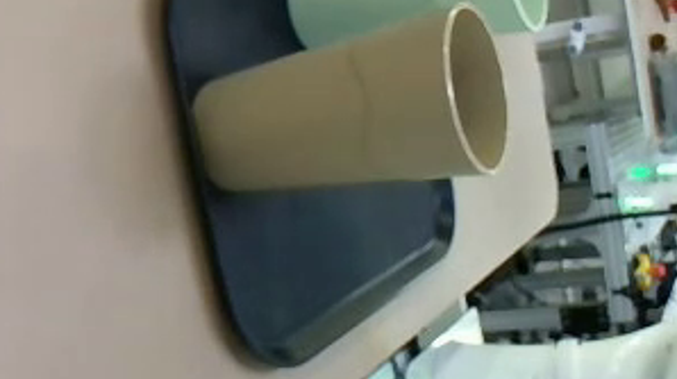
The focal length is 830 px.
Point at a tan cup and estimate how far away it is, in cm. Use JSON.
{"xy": [398, 105], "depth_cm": 37.5}
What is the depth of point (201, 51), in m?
0.45
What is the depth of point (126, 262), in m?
0.39
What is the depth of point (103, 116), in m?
0.38
